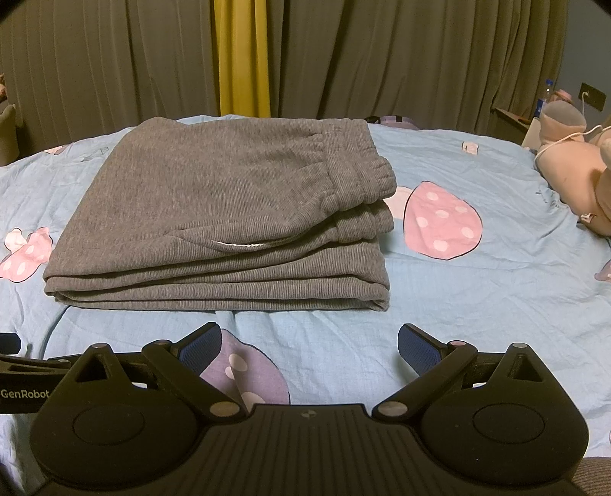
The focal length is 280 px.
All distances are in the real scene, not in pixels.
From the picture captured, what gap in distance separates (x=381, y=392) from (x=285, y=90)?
3.962 ft

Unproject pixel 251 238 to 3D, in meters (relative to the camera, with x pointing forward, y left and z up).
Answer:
(0.194, 0.040, 0.016)

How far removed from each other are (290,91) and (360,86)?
298 mm

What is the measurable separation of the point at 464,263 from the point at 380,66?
1.090m

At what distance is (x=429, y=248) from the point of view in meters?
0.276

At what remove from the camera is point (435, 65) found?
922 mm

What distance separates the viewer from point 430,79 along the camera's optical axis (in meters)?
0.971

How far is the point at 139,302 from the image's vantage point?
202 mm

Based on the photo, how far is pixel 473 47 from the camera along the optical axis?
809mm

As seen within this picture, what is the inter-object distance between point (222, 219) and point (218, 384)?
0.132 m

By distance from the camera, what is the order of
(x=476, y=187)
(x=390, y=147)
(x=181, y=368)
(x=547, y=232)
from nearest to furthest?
1. (x=181, y=368)
2. (x=547, y=232)
3. (x=476, y=187)
4. (x=390, y=147)

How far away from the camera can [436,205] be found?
1.062ft

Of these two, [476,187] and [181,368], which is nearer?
[181,368]

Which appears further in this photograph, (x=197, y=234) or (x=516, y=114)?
(x=516, y=114)

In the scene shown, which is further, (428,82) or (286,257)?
(428,82)

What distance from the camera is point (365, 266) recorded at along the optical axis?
216 mm

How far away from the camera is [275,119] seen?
11.62 inches

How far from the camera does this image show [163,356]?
0.252 feet

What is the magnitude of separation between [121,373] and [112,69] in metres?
1.447

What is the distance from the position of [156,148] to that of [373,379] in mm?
317

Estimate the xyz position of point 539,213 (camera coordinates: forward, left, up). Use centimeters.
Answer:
(32.8, -35.4, 7.5)

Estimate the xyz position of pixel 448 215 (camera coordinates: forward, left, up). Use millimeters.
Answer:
(312, -168, 56)

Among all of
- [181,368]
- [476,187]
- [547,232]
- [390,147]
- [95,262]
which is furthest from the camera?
[390,147]
